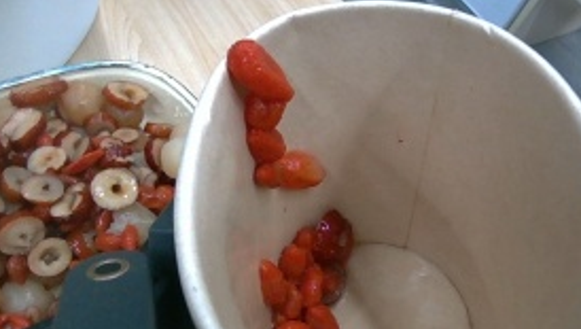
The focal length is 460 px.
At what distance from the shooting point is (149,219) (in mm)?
202

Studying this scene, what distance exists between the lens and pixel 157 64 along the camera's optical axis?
428mm

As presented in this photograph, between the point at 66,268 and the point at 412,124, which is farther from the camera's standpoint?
the point at 66,268

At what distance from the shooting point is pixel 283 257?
13.2 cm

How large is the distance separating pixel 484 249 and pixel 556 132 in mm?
52

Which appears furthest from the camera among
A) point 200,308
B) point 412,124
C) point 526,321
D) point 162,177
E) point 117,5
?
point 117,5

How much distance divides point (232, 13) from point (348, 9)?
418 millimetres

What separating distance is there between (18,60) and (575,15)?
1852 millimetres

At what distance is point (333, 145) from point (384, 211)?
1.54 inches

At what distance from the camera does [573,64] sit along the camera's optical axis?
1618 millimetres

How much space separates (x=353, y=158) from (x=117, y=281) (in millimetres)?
86

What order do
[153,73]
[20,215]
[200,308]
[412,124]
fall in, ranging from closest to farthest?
[200,308] < [412,124] < [20,215] < [153,73]

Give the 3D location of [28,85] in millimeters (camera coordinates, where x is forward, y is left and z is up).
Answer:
(231, 123, 38)

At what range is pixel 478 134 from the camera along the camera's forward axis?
4.26 inches

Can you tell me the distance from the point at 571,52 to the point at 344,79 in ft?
6.329

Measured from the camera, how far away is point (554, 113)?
8.2 cm

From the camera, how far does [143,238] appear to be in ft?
0.644

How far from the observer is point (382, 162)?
14.1 centimetres

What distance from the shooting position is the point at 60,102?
0.770 feet

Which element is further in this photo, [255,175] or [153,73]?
[153,73]

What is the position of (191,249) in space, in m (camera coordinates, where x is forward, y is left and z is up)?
(0.070, 0.014, -0.012)

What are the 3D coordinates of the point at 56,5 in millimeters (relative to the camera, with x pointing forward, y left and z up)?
(352, 170, 117)

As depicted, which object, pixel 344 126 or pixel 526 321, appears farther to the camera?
pixel 344 126
